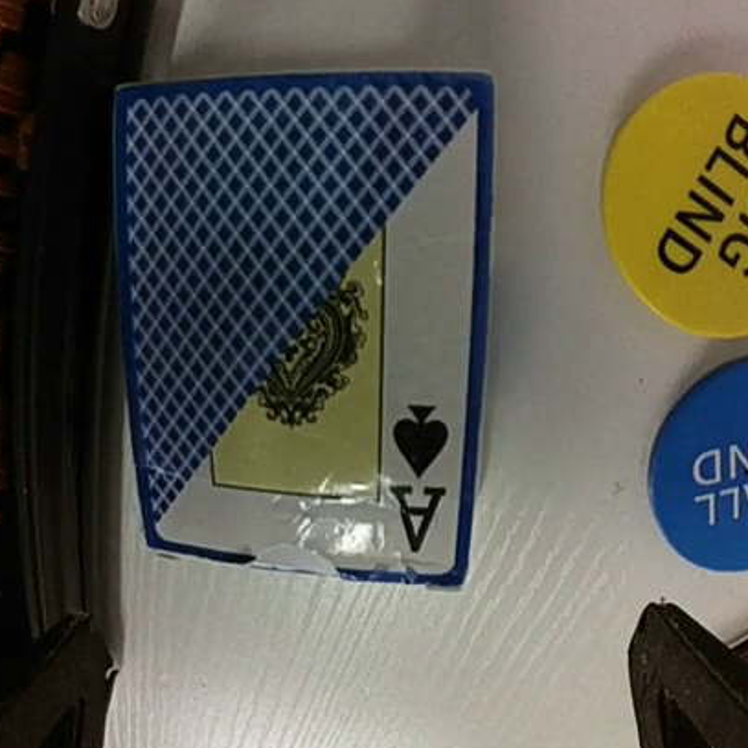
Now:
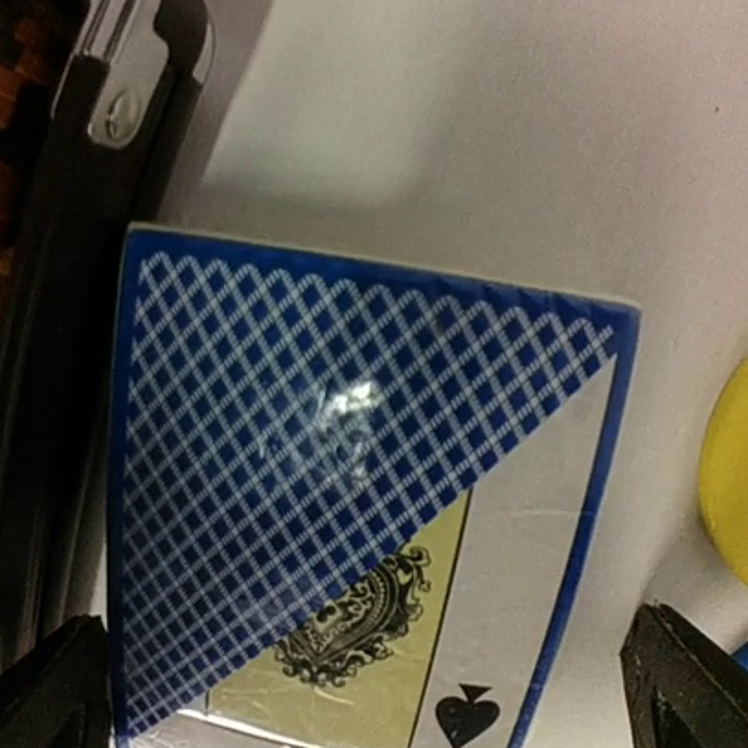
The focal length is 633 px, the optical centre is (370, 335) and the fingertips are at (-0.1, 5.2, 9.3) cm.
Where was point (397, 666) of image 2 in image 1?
[355, 393]
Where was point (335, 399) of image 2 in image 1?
[274, 175]
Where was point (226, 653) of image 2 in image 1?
[221, 408]
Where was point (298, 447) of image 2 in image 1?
[253, 217]
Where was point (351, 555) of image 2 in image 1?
[304, 297]
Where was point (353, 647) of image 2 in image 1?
[317, 381]
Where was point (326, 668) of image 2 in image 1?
[299, 405]
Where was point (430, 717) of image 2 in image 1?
[391, 443]
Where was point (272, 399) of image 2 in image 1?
[230, 184]
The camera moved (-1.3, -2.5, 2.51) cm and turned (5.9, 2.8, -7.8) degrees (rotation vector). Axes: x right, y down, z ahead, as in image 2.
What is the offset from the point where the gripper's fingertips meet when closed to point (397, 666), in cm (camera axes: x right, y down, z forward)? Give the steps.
In image 1: (355, 393)
Lens distortion: too large to triangulate
Estimated depth ~ 7.7 cm
Right of the camera ~ 0.4 cm
Down from the camera ~ 4.5 cm
From the fingertips = (right, down, depth) - fingertips = (0.4, 4.5, 7.7) - (-0.1, 5.2, 9.3) = (0.5, -0.7, -1.6) cm
Would closing now pinch that exact spot? maybe
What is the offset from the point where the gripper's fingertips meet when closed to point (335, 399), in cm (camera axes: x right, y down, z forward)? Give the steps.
In image 1: (274, 175)
Lens distortion: small
With the camera's turn undone = (274, 175) rotated by (-5.9, -2.8, 7.8) degrees = (263, 228)
Parallax in y = 228 - 399 = -171 px
Pixels from centre = 228 - 335 = -107 px
Depth = (focal length * move down - pixels from centre * move ahead) / parallax = (633 * (-2.5) - (-107) * 2.51) / (-171) = (-1582.5 - (-268.57)) / (-171) = -1313.93 / (-171) = 7.7 cm
Right of the camera = (x - centre x) * depth / focal length = (335 - 370) * 7.7 / 633 = -0.4 cm
Down from the camera = (y - centre y) * depth / focal length = (399 - 335) * 7.7 / 633 = 0.8 cm
From the fingertips = (right, down, depth) - fingertips = (-0.4, 0.8, 7.7) - (-0.1, 5.2, 9.3) = (-0.3, -4.4, -1.6) cm
Would closing now pinch that exact spot? no
